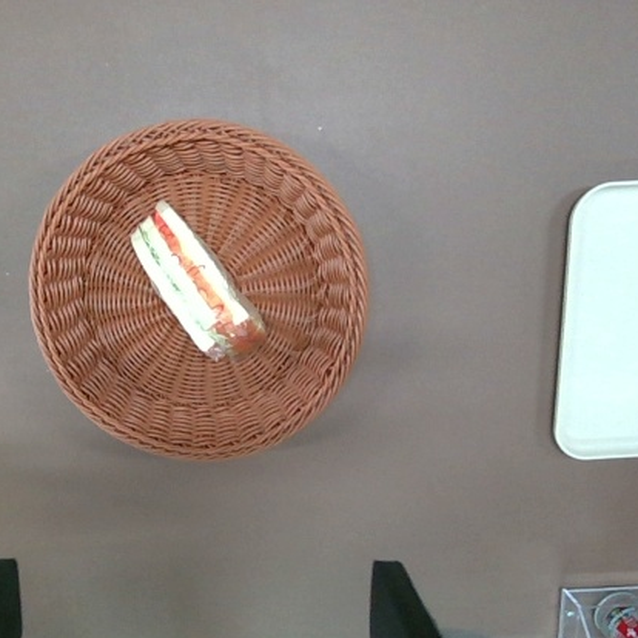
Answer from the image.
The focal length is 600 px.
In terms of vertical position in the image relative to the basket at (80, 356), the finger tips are further down.
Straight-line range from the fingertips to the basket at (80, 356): 42.1 centimeters.
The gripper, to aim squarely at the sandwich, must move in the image up.
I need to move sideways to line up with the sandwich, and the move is 2.2 centimeters to the left.
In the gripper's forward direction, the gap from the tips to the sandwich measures 31.8 centimeters.
